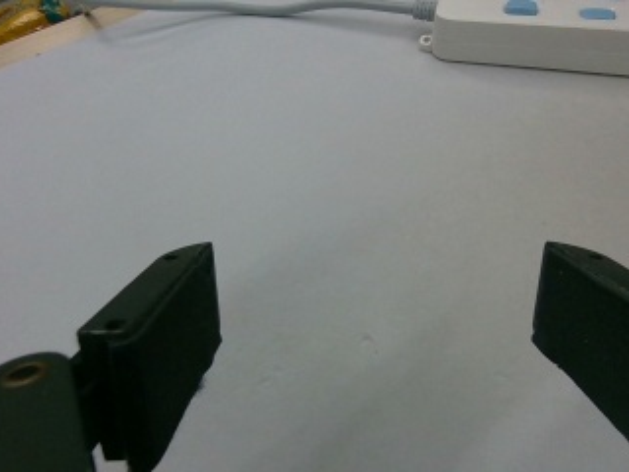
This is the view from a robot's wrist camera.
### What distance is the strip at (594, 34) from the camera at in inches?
9.0 in

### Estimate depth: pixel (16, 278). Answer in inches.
8.4 in

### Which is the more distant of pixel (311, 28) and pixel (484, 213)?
Pixel (311, 28)

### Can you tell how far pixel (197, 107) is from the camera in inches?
11.1 in

